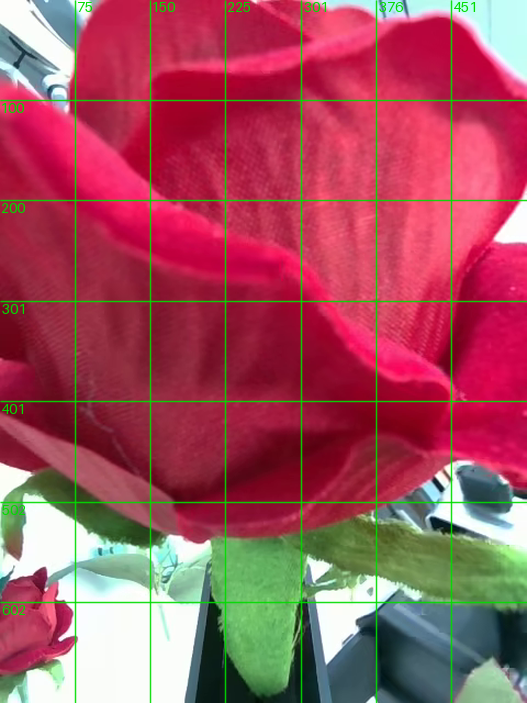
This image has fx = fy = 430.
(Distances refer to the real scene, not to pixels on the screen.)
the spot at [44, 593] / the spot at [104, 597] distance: 5 inches
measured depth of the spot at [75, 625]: 15 inches
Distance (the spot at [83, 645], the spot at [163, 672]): 4 inches
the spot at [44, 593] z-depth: 13 inches
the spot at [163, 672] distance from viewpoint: 17 inches
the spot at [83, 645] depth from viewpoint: 15 inches
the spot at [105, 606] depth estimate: 17 inches
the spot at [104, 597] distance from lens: 17 inches
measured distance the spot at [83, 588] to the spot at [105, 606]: 1 inch
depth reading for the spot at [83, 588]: 17 inches
